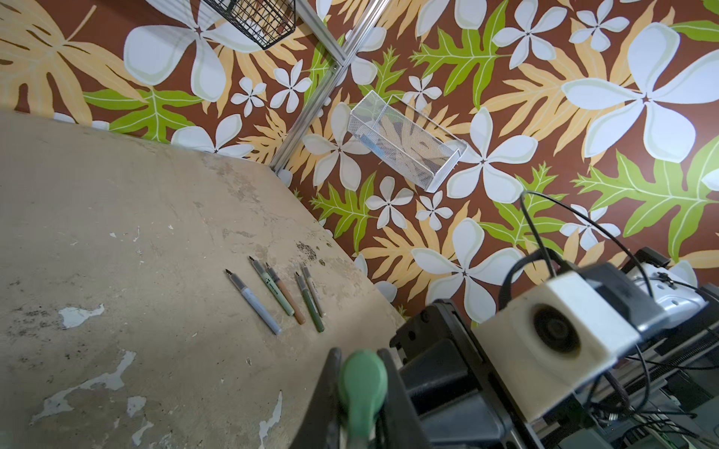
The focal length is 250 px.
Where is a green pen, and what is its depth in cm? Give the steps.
Pixel: (260, 270)
Edge pixels: (251, 256), (292, 314)
Apparent span = sqrt((292 - 251)^2 + (314 - 256)^2) = 71 px
Real span ≈ 12.0 cm
Distance from the camera = focal length * real span / apparent span = 250 * 12.0 / 71 = 42.3 cm
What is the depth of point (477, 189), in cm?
65.1
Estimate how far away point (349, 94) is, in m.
0.78
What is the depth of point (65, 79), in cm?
38.9
